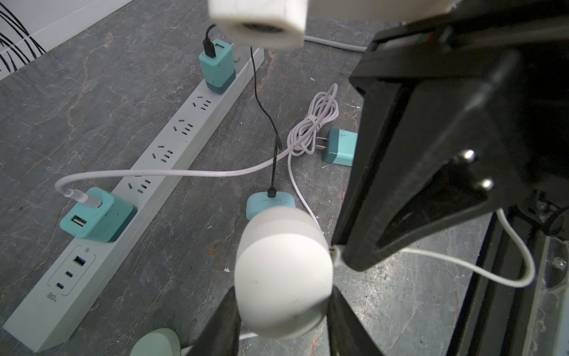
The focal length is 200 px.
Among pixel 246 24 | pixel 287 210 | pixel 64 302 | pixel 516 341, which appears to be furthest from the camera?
pixel 516 341

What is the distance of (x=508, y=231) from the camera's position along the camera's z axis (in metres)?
0.258

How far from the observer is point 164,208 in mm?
254

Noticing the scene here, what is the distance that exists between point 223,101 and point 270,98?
0.252ft

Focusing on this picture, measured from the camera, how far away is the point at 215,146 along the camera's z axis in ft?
0.944

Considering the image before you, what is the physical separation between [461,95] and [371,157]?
35mm

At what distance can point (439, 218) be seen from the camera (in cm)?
8.8

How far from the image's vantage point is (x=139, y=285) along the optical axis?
0.224 meters

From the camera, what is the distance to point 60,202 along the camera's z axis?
0.252 meters

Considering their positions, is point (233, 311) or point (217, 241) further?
point (217, 241)

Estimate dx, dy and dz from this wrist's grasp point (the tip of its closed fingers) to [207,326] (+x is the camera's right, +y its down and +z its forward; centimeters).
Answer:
(-2.7, -0.2, -2.5)

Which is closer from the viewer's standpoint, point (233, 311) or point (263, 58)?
point (233, 311)

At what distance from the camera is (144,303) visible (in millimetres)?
218

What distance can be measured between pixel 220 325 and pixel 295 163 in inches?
9.01

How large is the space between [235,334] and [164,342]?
16.0cm

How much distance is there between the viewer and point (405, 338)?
21.8 centimetres

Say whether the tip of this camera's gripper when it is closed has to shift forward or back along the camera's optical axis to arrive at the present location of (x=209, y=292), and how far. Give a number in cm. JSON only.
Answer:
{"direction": "forward", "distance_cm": 12.9}

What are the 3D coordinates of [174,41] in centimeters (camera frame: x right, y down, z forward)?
(-19.3, -23.3, 35.6)

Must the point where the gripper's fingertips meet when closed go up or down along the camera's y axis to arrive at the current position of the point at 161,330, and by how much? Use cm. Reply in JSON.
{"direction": "down", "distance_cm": 8.9}

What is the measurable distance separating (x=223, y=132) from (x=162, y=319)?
0.744 ft

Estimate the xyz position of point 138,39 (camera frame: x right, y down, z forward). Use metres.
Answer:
(-0.257, -0.235, 0.354)

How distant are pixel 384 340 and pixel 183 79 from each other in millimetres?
433

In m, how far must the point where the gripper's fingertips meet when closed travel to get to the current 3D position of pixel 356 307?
0.176

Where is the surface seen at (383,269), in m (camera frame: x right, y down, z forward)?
(0.122, 0.100, 0.240)

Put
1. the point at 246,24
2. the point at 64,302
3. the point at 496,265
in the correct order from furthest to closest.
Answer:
the point at 496,265 > the point at 64,302 > the point at 246,24

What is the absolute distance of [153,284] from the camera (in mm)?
225

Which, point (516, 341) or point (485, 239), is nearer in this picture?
point (516, 341)
